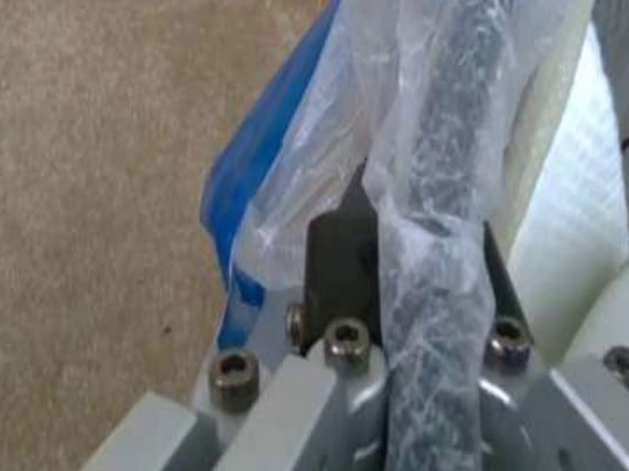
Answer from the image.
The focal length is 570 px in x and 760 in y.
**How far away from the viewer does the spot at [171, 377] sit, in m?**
Approximately 0.392 meters.

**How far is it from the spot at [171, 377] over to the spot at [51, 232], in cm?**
Approximately 11.6 centimeters.

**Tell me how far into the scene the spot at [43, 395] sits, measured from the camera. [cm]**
Approximately 37.0 centimeters.

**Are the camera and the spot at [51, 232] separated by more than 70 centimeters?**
No.

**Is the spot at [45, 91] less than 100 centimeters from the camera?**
Yes.

